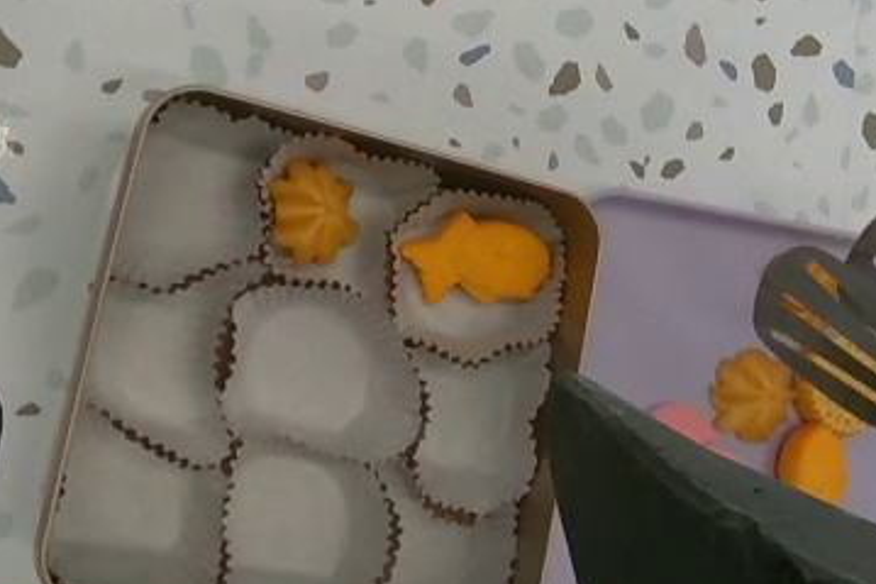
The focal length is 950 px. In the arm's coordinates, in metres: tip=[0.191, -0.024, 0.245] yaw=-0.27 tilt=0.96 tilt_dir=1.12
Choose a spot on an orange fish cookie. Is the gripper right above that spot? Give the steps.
Orange fish cookie: pixel (496, 260)
Where the gripper would land: (145, 350)
Error right in the image ~ 0.142 m
Error up in the image ~ 0.036 m
Image right, in the arm's axes = (cos(yaw), sin(yaw)) = (cos(-0.27), sin(-0.27)) = (0.964, -0.267)
Image up, in the arm's axes = (-sin(yaw), cos(yaw)) = (0.267, 0.964)
Move = error right * image right + error up * image up = 0.142 * (0.964, -0.267) + 0.036 * (0.267, 0.964) = (0.146, -0.003) m
Target = tip + move = (0.191, -0.024) + (0.146, -0.003) = (0.337, -0.027) m
Distance to move = sqrt(0.146**2 + (-0.003)**2) = 0.146 m
Lined up (within 0.02 m)? 0.146 >= 0.02, so no
